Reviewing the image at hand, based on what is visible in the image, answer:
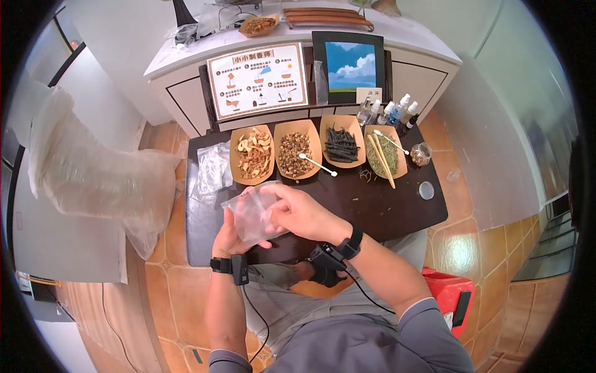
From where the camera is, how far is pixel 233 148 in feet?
1.659

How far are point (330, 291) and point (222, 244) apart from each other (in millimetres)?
788

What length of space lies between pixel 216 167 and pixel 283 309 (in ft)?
1.451

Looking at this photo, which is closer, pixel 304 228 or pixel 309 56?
pixel 304 228

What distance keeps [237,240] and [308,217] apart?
18.4 centimetres

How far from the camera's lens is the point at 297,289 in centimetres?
90.0

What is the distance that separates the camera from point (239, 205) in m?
0.383

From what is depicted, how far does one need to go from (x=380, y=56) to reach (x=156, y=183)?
1.215m

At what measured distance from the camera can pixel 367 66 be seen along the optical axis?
0.491 meters

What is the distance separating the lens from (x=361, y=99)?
21.53 inches

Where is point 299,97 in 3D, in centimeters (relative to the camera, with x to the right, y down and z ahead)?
(2.3, -26.8, 55.0)

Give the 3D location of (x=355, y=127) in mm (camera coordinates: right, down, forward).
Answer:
(183, -161, 512)

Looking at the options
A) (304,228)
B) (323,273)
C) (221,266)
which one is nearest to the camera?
(304,228)

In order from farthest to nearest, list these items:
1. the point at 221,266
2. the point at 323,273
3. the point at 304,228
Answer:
1. the point at 323,273
2. the point at 221,266
3. the point at 304,228

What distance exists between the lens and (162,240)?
40.32 inches

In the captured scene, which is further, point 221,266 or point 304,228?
point 221,266

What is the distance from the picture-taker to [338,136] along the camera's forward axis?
51.9 cm

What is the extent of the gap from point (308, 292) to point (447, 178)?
3.995ft

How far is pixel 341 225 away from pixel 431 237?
3.489 ft

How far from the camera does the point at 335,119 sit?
53.2 centimetres

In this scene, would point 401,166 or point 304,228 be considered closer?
point 304,228

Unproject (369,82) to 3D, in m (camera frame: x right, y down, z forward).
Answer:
(0.248, -0.330, 0.519)

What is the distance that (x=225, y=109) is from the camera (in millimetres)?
541
